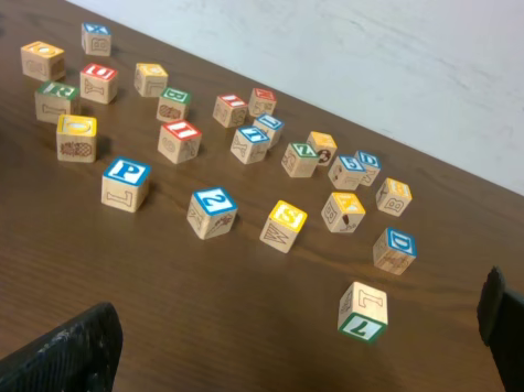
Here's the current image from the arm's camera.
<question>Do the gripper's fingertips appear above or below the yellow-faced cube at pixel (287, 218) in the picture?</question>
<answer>Below.</answer>
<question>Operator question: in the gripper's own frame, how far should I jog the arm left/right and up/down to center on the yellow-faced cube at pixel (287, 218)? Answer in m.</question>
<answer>0.006 metres to the left, 0.079 metres down.</answer>
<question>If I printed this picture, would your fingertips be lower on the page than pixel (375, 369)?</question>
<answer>No.</answer>
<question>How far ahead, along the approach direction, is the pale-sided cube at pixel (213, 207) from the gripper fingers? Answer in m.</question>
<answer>0.194 metres.</answer>
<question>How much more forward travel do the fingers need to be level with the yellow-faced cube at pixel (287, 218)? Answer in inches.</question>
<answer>8.3 inches.</answer>
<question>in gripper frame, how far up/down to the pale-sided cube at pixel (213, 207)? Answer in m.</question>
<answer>0.060 metres down.</answer>
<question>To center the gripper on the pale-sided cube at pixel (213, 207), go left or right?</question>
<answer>Left.</answer>
